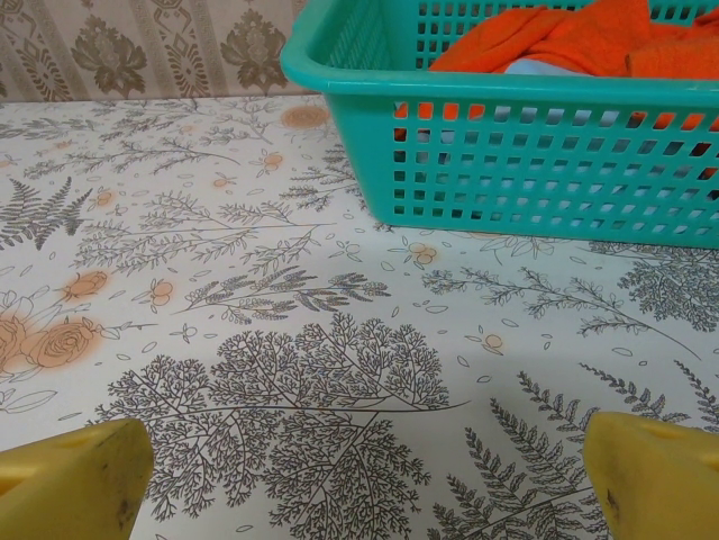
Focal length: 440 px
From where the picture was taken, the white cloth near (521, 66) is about twenty-three centimetres away.
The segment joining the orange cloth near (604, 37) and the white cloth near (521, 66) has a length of ten centimetres.
